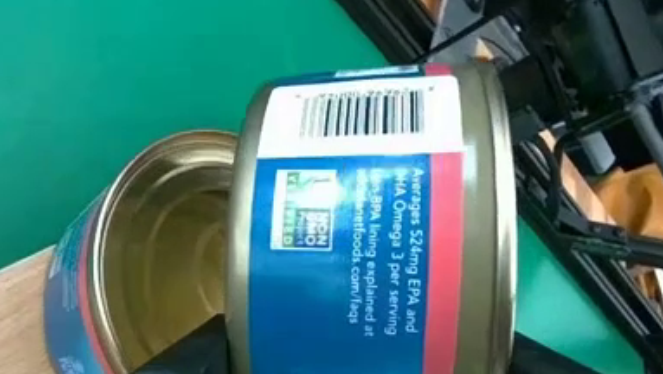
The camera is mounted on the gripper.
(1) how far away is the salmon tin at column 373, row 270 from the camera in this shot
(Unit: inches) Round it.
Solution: around 3 inches
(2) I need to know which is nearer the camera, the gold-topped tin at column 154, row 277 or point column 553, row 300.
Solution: the gold-topped tin at column 154, row 277
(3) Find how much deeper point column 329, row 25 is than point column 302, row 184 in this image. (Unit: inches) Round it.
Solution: around 12 inches
